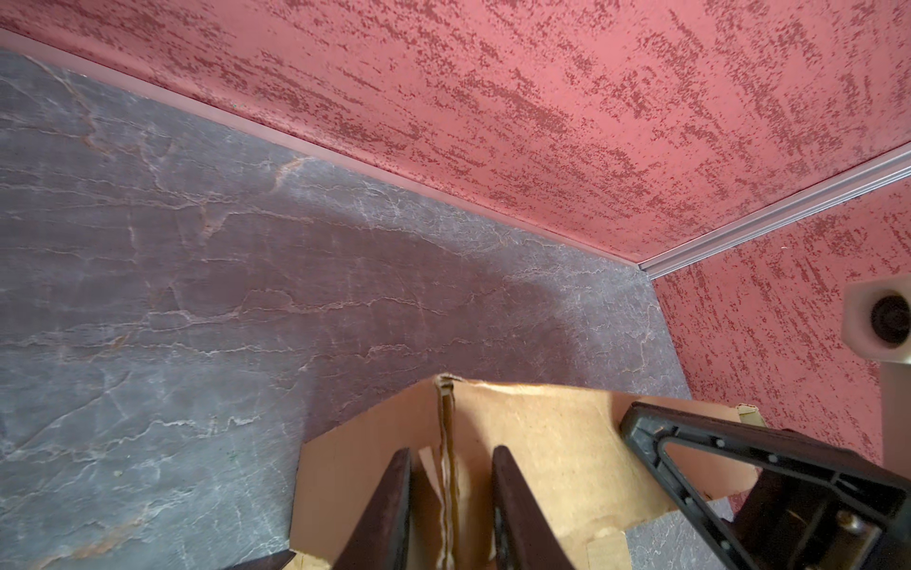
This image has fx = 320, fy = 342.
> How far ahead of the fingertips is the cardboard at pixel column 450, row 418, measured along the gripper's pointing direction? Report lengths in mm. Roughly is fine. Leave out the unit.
5
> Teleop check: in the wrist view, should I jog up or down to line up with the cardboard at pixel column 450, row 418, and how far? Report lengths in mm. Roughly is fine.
up: 12
